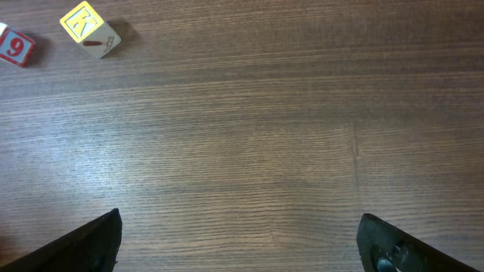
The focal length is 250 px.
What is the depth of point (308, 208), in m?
0.207
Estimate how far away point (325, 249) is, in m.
0.202
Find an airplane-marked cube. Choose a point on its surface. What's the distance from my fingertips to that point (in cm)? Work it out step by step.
Where the fingertips would meet: pixel (239, 225), depth ≈ 9.5 cm
Airplane-marked cube: pixel (89, 30), depth ≈ 20.9 cm
Ahead = object depth − fingertip depth = 20.9 − 9.5 = 11.4 cm
Right of the fingertips ≈ -12.9 cm
Down from the fingertips ≈ -12.5 cm
Distance = √(ahead² + right² + down²) = √(11.4² + (-12.9)² + (-12.5)²) = 21.3 cm
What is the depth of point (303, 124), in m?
0.219
